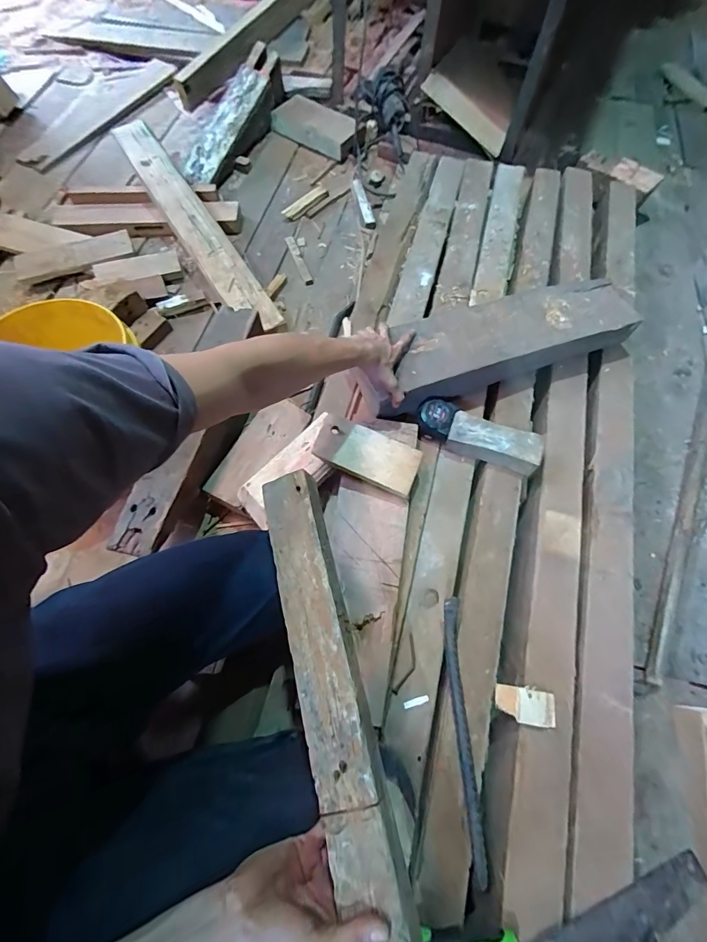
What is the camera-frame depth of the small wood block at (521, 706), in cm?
56.1
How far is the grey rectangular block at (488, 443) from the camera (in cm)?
71.6
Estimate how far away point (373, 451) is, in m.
0.640
